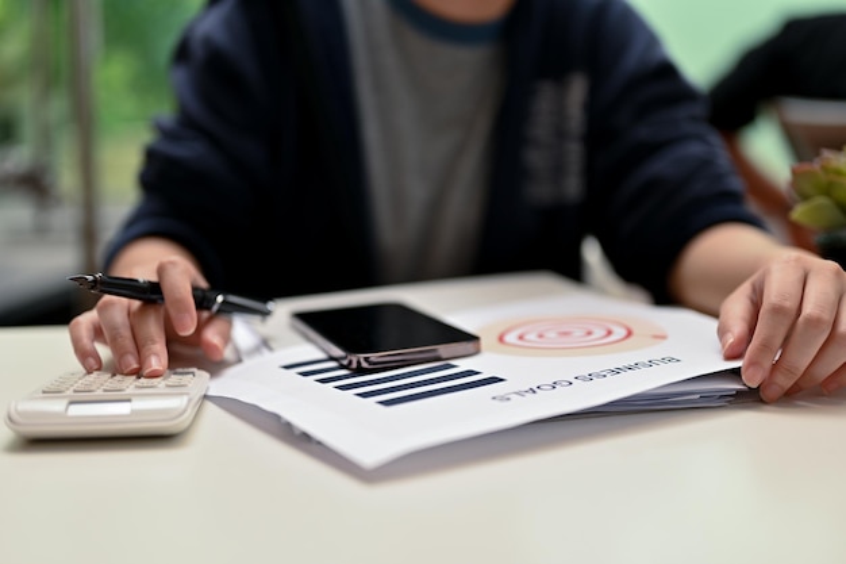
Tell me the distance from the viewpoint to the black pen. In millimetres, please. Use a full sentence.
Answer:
The black pen sits 899 millimeters from the camera.
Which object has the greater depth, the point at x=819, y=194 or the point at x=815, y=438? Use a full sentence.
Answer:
Looking at the point at x=819, y=194 and the point at x=815, y=438, the one further back is the point at x=819, y=194.
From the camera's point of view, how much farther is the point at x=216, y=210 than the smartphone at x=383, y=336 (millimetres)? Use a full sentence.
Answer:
The additional distance from the camera to the point at x=216, y=210, beyond the smartphone at x=383, y=336, is 331 millimeters.
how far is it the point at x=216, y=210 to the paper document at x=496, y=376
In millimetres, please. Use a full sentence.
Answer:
Between the point at x=216, y=210 and the paper document at x=496, y=376, the distance is 482 millimeters.
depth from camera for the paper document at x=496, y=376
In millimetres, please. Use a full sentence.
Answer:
Along the camera's viewing axis, the paper document at x=496, y=376 is 837 millimeters out.
